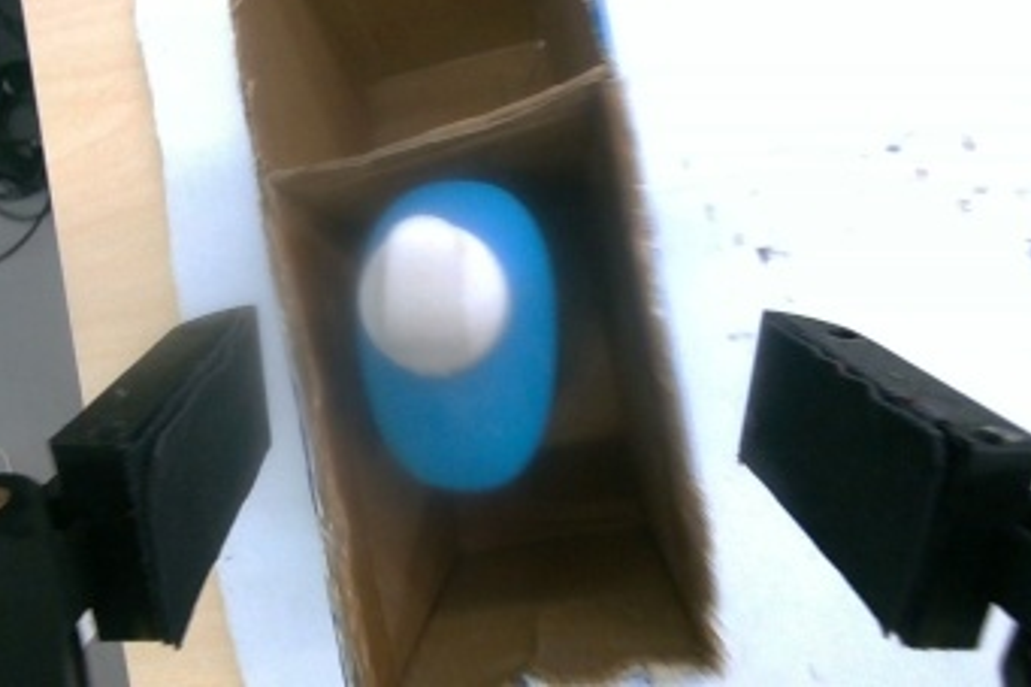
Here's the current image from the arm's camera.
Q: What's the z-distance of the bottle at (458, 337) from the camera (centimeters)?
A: Its depth is about 14 centimeters.
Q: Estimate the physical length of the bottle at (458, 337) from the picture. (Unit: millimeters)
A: It's 80 millimeters long.
